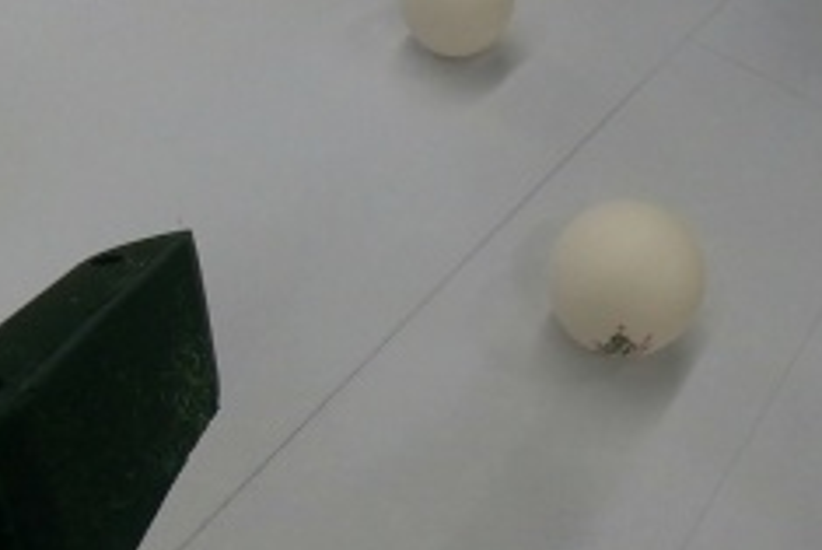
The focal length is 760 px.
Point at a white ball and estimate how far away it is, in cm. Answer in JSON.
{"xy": [631, 257], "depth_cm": 18.0}
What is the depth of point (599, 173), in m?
0.245
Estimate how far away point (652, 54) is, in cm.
28.2
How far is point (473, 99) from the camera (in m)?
0.259
